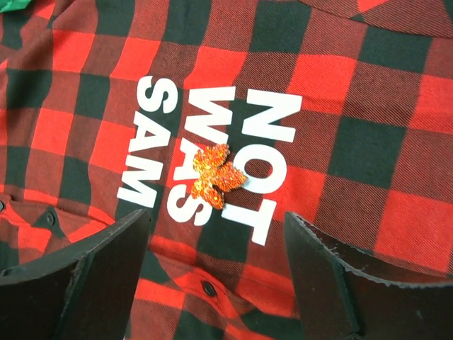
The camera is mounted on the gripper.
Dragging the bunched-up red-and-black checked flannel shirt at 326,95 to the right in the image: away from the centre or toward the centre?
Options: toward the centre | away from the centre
away from the centre
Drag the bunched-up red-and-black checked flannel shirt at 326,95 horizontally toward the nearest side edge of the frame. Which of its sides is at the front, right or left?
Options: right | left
right
